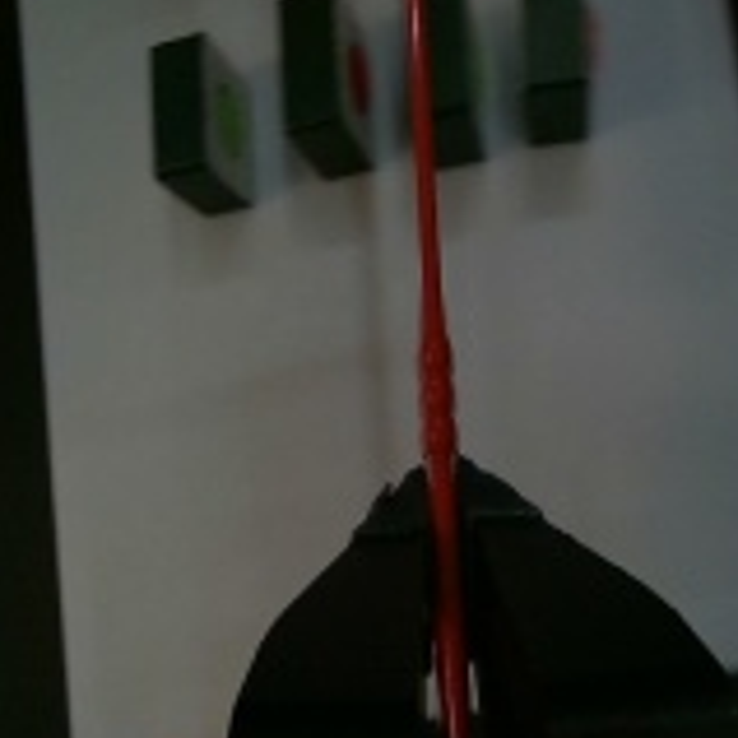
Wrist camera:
By what amount is the spot at 628,355 deeper than the spot at 457,568? Answer in millimetres. Reply in plain English. -> 114 mm, approximately.
Ranking the spot at 420,563 and the spot at 415,429 by distance from the camera, which comes out farther? Reply in plain English. -> The farther one is the spot at 415,429.
From this vantage point, how far off is the spot at 452,545? Answer in millimetres. Reply in plain English. -> The spot at 452,545 sits about 110 mm away.
Tell me the distance from the viewpoint to the spot at 118,308. Answer in millimetres. Reply in plain English. -> It's 280 mm away.
Checking: how far is the spot at 615,355 from my camera right now? Answer in millimetres. Reply in plain English. -> Its depth is about 225 mm.
Give the 3D distance separating the spot at 452,545 and the spot at 118,308. Answer in millimetres. Reply in plain English. -> The distance is about 204 mm.
what is distance between the spot at 420,563 and the spot at 615,355
Answer in millimetres. Reply in plain English. -> About 146 mm apart.
